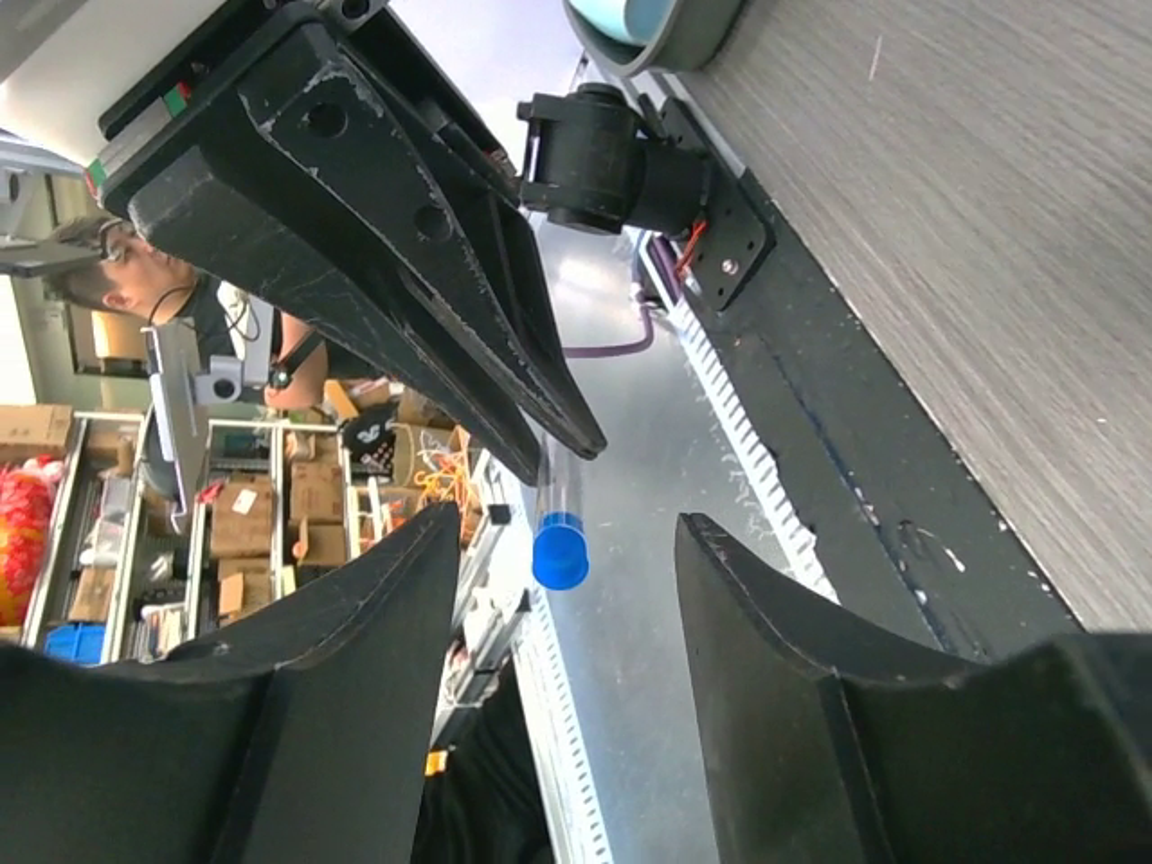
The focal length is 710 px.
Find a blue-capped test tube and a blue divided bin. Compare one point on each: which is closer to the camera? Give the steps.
Blue-capped test tube: pixel (558, 548), depth ≈ 15.6 cm
Blue divided bin: pixel (78, 643), depth ≈ 328.3 cm
Depths: 15.6 < 328.3
Closer to the camera: blue-capped test tube
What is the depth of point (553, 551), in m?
0.16
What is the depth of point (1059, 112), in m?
0.30
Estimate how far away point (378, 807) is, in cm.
8.7
